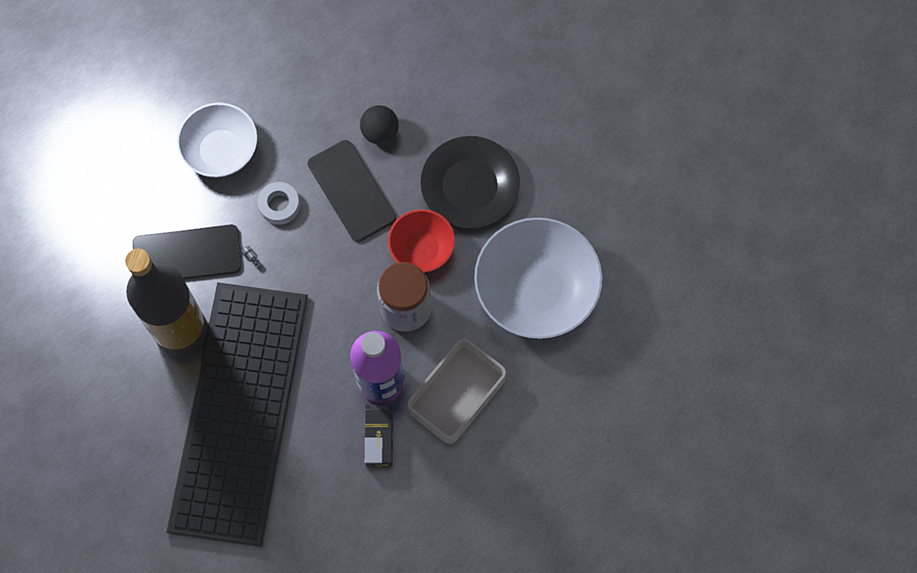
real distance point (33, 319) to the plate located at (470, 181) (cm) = 65
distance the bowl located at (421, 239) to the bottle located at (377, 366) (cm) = 27
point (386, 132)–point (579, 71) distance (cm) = 31
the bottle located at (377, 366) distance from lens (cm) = 198
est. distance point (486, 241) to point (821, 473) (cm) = 57
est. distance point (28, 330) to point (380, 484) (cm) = 55
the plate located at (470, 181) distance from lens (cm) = 221
